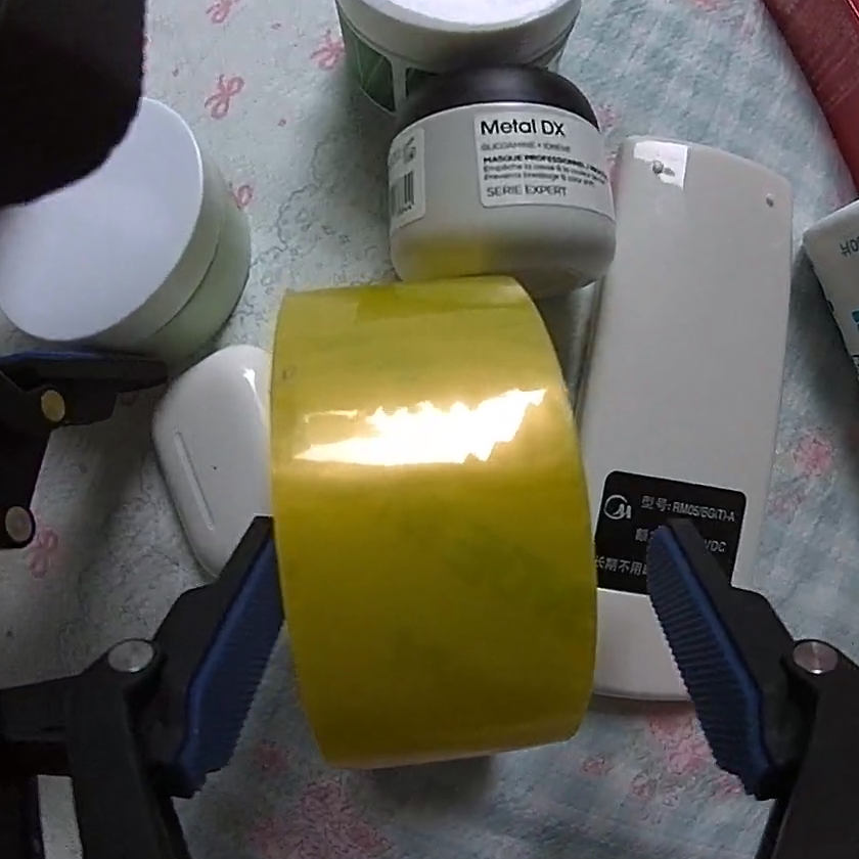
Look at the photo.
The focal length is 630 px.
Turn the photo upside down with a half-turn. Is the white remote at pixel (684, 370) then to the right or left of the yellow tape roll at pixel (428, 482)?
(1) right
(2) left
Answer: (2)
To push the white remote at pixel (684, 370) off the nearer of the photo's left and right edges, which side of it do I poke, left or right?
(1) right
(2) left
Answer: (2)
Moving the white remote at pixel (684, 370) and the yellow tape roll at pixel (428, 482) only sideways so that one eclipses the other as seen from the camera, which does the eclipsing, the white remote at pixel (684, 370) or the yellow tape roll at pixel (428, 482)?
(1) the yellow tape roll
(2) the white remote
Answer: (1)
